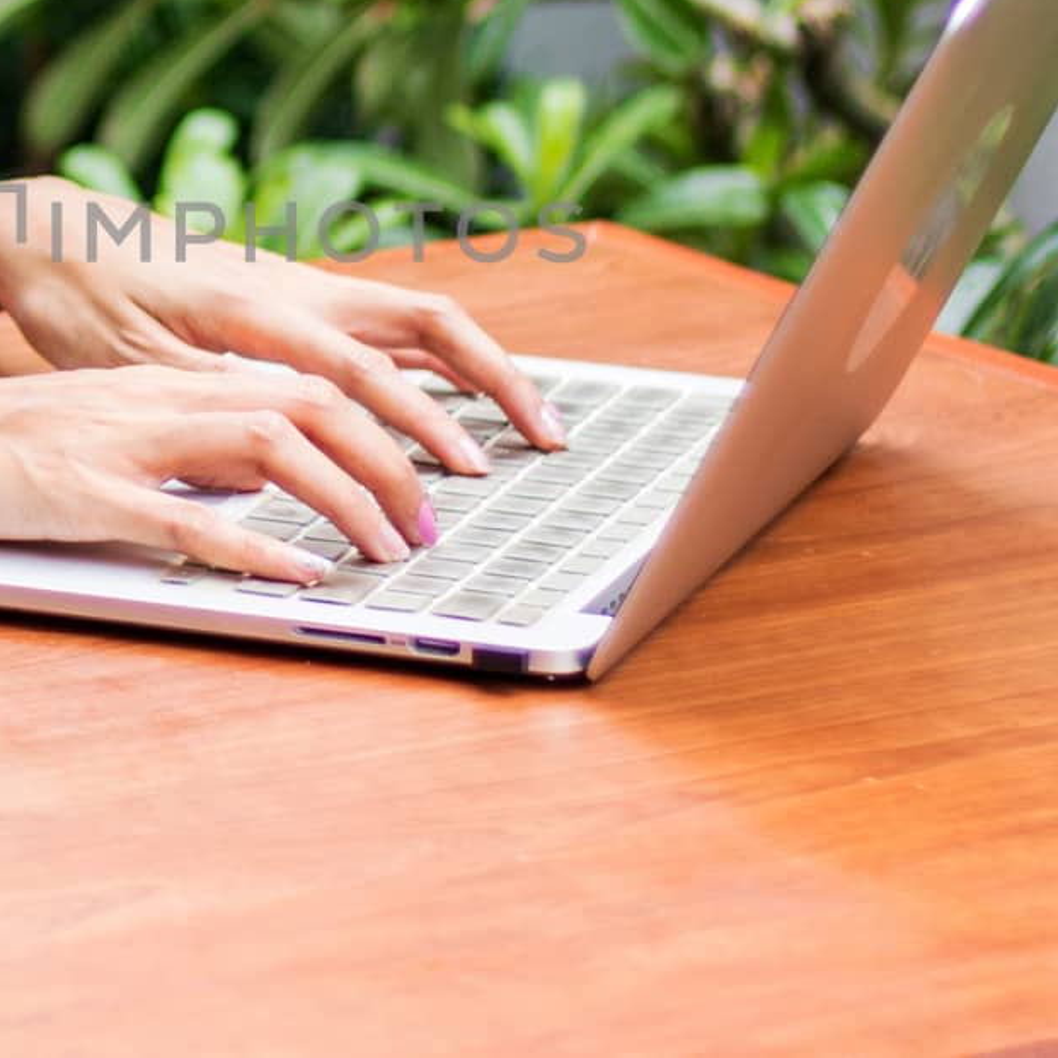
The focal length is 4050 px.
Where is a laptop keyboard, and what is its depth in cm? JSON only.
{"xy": [510, 511], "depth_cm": 107.9}
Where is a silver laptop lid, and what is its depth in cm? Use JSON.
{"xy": [905, 230], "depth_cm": 101.4}
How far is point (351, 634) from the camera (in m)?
0.98
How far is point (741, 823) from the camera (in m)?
0.90
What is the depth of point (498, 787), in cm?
91.7
